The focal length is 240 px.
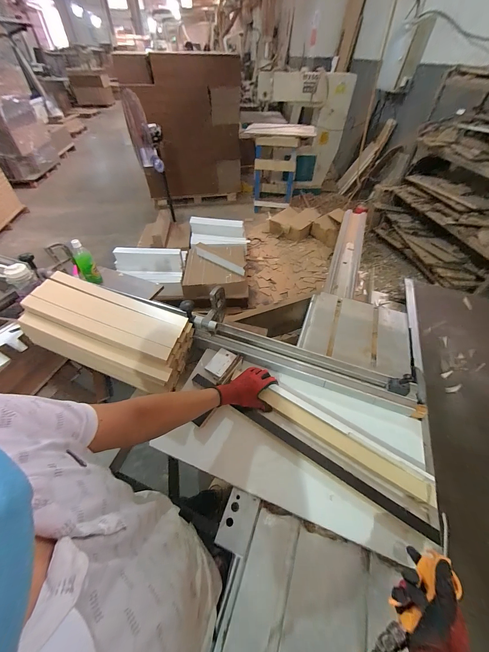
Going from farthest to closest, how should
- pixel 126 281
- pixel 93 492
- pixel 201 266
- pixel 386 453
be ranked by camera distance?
1. pixel 201 266
2. pixel 126 281
3. pixel 386 453
4. pixel 93 492

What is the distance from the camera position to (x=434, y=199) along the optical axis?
2089 mm

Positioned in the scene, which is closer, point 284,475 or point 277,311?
point 284,475

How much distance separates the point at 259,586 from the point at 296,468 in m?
0.228

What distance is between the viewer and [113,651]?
0.171 metres

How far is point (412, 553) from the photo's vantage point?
18.27 inches

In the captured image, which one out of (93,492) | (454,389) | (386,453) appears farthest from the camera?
(454,389)

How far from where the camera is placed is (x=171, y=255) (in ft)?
6.836

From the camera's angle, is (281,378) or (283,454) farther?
(281,378)

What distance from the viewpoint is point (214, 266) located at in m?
2.129

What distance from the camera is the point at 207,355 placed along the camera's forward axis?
0.813m

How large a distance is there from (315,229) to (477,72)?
1433 millimetres

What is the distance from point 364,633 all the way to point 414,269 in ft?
8.248

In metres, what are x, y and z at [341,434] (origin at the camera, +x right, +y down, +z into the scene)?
(0.254, 0.283, 0.641)

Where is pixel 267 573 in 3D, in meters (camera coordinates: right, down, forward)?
(0.048, 0.508, 0.502)

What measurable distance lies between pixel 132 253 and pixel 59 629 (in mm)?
2252

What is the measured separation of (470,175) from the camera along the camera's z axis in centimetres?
186.1

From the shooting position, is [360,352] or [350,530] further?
[360,352]

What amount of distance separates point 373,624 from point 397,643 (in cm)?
12.1

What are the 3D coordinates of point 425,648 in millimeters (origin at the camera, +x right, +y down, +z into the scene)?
(254, 454, 344)

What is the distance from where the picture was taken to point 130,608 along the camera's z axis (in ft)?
0.668

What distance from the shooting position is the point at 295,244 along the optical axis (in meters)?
2.677

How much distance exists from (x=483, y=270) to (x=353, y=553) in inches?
87.95
